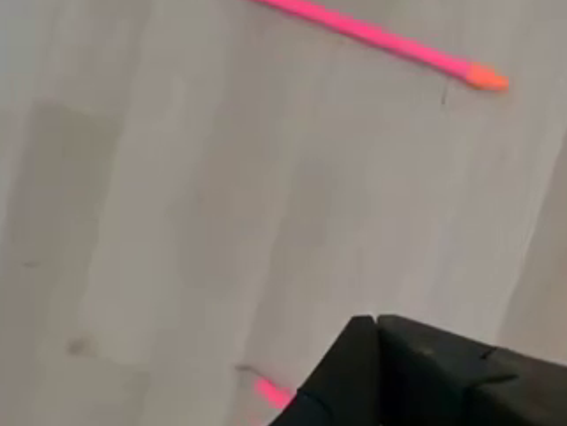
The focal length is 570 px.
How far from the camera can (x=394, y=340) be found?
0.092 metres

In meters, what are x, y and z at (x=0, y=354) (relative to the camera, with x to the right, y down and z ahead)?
(-0.157, 0.079, 0.325)

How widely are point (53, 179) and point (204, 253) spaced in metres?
0.089

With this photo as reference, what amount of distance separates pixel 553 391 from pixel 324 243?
0.862 ft

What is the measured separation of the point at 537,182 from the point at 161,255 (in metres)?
0.216

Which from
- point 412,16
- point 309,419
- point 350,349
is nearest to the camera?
point 309,419

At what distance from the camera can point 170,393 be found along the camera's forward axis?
0.327 m

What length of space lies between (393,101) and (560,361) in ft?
0.602

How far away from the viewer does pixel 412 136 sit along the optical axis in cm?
31.8

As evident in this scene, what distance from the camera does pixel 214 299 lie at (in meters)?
0.324

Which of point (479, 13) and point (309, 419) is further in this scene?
point (479, 13)

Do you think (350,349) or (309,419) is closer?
(309,419)

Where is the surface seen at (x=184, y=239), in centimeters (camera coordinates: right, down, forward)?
(-5.4, 1.5, 32.1)

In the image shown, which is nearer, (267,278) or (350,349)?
(350,349)

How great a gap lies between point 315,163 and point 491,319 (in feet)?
0.450

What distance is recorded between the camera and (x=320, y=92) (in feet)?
1.037

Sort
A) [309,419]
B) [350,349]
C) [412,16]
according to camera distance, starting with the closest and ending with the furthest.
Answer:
[309,419], [350,349], [412,16]

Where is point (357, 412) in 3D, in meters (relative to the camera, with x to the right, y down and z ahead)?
(0.009, 0.024, 0.068)

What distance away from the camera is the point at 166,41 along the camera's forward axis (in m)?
0.314

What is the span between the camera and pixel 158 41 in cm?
31.4

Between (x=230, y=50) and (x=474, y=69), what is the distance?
0.435 ft

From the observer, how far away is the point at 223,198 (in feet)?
1.050

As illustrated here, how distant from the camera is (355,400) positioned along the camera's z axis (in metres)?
0.071
